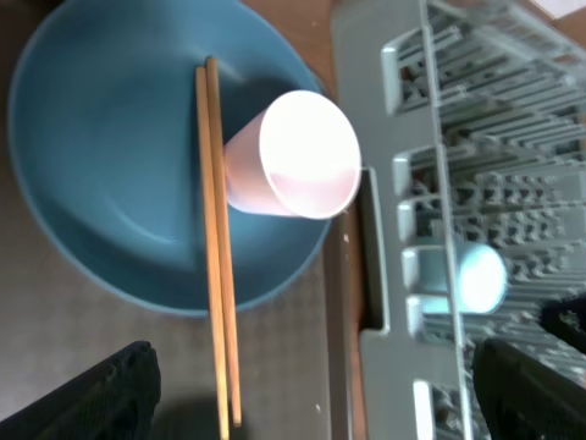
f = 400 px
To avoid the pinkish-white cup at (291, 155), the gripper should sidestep right.
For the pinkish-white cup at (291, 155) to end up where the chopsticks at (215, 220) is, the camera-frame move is 45 millimetres to the left, 42 millimetres down and 18 millimetres back.
